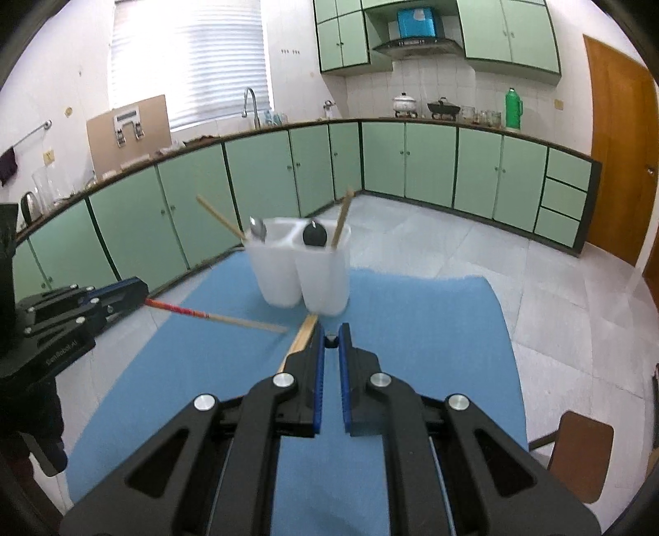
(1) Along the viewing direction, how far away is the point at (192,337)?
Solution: About 0.35 m from the camera.
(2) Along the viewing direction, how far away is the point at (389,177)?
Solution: About 2.18 m from the camera.
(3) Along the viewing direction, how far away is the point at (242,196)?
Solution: About 1.51 m from the camera.
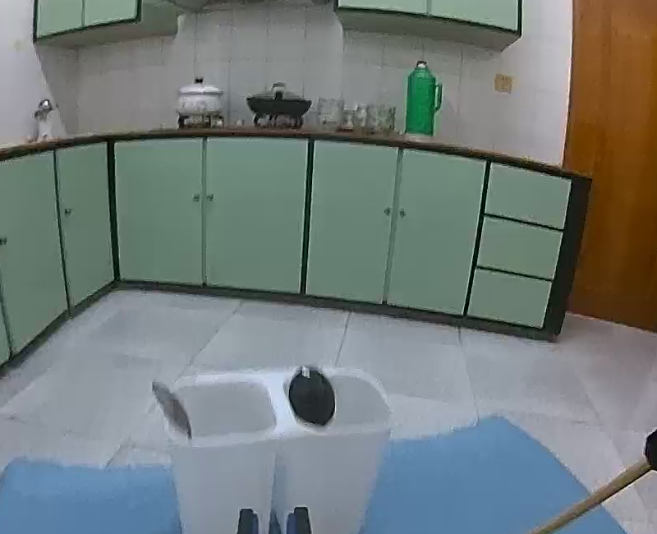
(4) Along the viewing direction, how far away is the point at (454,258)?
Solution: About 2.11 m from the camera.
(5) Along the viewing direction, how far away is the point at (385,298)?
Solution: About 2.20 m from the camera.
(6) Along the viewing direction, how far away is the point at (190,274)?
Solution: About 2.31 m from the camera.
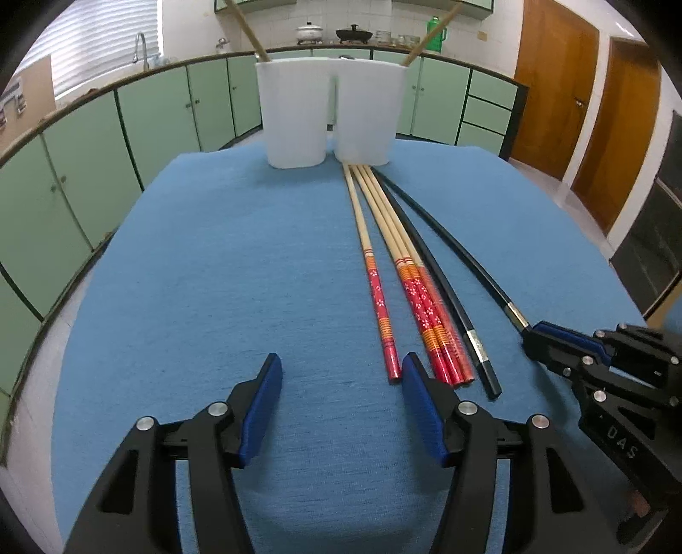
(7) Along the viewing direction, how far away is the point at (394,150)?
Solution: About 0.31 m from the camera.
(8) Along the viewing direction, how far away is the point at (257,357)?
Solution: About 0.12 m from the camera.
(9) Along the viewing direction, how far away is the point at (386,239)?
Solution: About 0.18 m from the camera.
